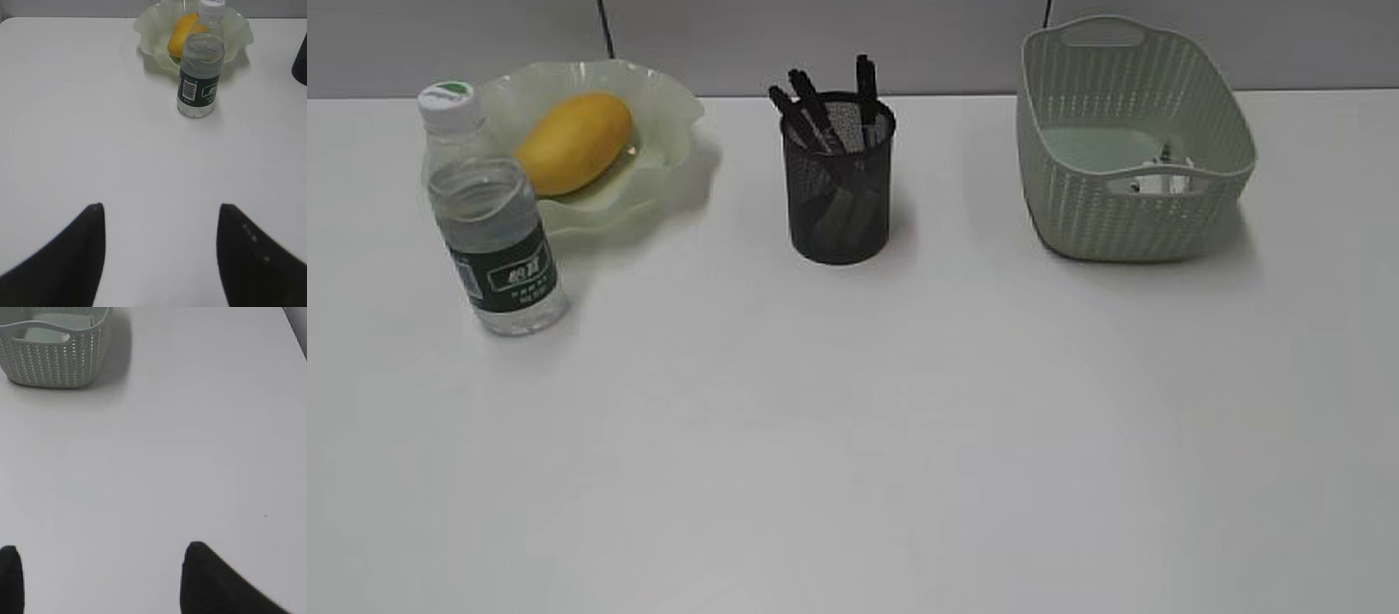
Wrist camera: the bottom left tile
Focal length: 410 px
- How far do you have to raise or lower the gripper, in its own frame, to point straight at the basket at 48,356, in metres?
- 0.020 m up
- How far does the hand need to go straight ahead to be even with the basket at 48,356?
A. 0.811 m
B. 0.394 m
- B
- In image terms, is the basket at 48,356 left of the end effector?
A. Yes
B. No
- A
